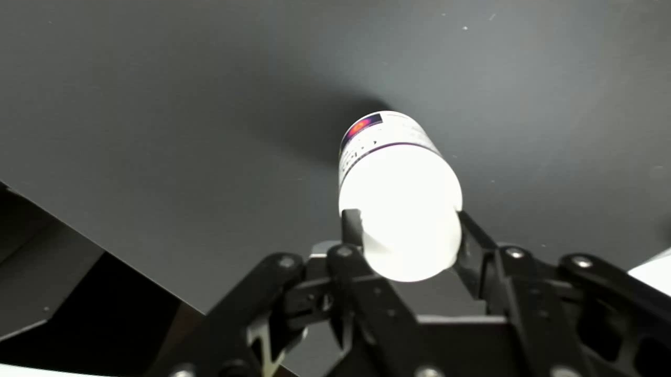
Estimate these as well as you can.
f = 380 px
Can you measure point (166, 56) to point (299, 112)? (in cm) 9
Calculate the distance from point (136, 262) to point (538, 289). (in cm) 31
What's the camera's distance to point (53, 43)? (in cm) 23
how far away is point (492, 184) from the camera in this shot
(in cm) 29
